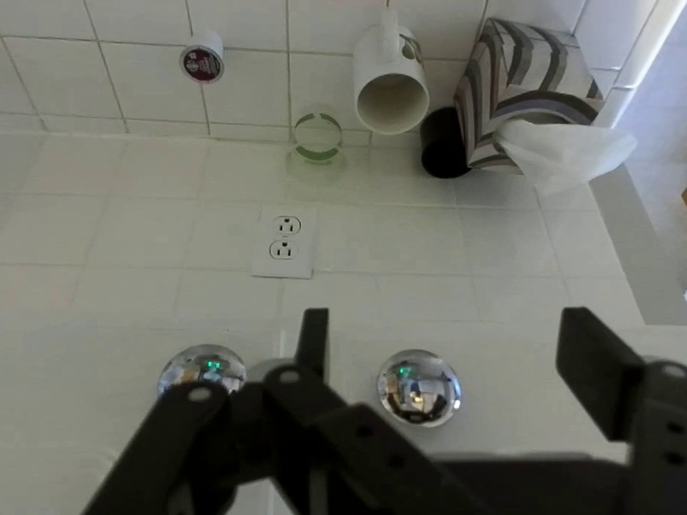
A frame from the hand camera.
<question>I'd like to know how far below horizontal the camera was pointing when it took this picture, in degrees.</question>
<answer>38°</answer>
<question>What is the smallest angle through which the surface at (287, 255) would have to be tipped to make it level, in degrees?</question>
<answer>89°</answer>
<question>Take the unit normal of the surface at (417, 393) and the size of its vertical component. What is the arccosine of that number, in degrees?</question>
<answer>73°</answer>
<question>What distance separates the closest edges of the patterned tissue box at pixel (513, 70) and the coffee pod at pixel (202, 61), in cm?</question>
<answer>27.7 cm</answer>
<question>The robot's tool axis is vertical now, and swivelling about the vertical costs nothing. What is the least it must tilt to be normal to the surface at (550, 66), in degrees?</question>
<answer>89°</answer>
